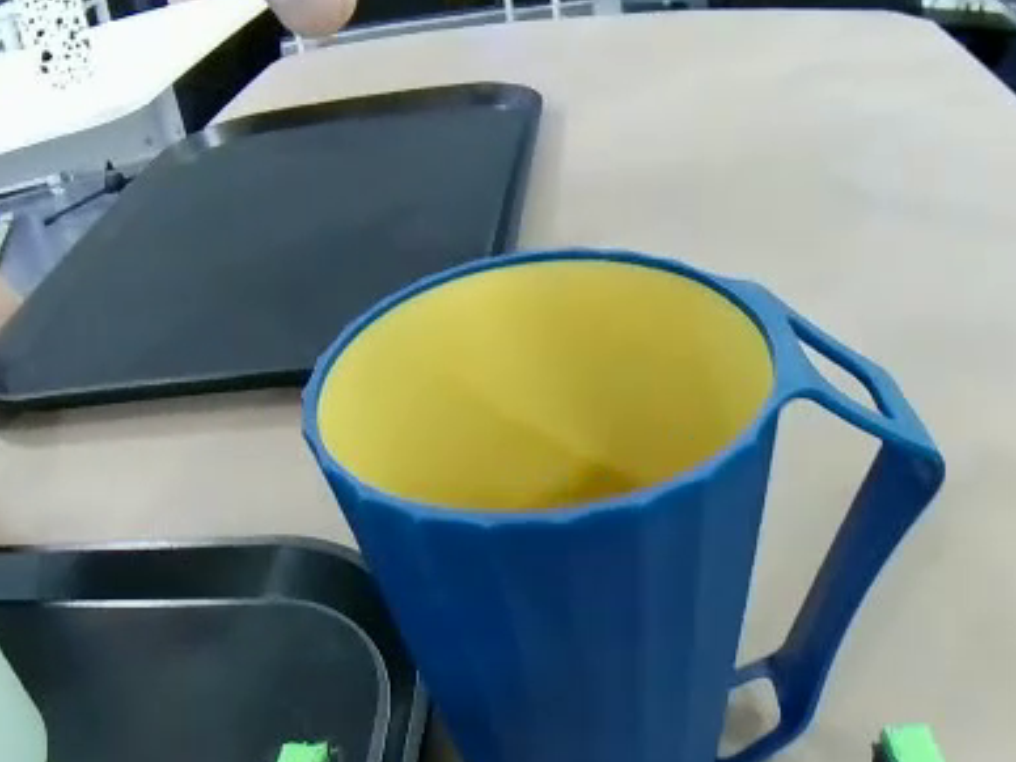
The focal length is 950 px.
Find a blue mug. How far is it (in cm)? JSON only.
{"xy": [543, 428], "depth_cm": 20.1}
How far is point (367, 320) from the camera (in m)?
0.169
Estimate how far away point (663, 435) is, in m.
0.197
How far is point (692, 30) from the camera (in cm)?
72.6
